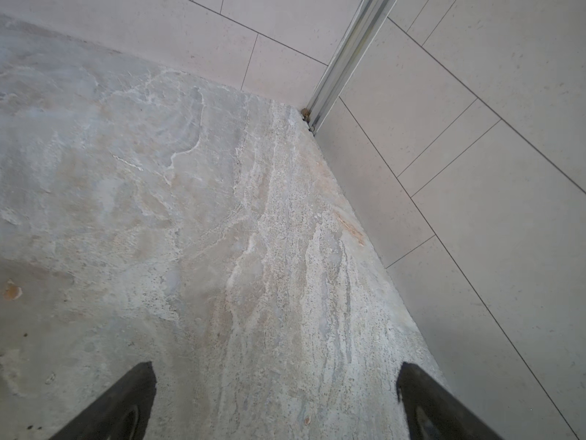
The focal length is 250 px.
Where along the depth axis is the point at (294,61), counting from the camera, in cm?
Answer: 44.5cm
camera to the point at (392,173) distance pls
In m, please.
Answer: 0.386m
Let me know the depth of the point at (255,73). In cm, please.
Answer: 43.1cm
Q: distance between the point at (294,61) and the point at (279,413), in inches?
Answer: 18.7in
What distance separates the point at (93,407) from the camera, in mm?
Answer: 64mm
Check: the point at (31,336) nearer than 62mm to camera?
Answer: no
